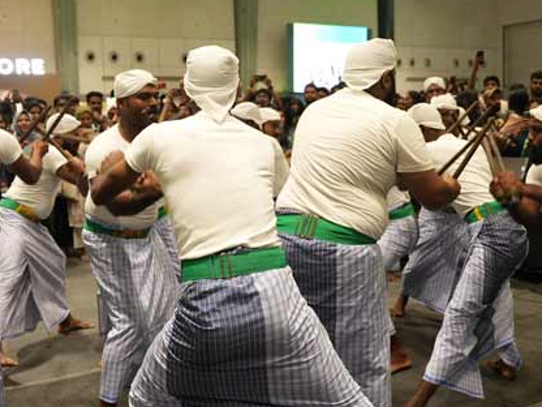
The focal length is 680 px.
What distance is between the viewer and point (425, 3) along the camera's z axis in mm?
18373

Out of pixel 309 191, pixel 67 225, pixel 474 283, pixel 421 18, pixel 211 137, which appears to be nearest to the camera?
pixel 211 137

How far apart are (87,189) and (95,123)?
4.73 m

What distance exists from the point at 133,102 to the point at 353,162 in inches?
55.5

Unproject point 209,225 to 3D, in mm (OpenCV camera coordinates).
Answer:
(-189, 65, 2087)

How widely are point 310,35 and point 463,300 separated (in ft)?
44.9

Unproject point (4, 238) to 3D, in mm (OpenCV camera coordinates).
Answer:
(-1716, 221, 4401)

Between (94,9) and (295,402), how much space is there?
13687mm

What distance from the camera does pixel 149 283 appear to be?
3.39m

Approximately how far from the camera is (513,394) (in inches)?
146

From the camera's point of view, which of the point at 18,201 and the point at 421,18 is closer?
the point at 18,201

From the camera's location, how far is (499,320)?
372 centimetres

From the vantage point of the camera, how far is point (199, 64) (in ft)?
7.59

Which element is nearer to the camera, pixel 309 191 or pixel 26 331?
pixel 309 191

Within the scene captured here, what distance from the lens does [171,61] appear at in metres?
15.4

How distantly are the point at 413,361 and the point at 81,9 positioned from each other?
12230 mm

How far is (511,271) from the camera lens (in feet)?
11.7

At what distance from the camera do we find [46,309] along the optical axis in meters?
4.49

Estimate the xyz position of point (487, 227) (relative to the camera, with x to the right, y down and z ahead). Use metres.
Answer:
(1.13, 0.12, 3.58)

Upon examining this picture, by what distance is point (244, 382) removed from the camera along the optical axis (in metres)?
2.12

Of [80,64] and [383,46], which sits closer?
[383,46]

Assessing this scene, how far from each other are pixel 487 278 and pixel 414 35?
51.8 ft

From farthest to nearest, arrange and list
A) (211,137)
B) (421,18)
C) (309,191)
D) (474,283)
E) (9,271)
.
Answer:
(421,18)
(9,271)
(474,283)
(309,191)
(211,137)
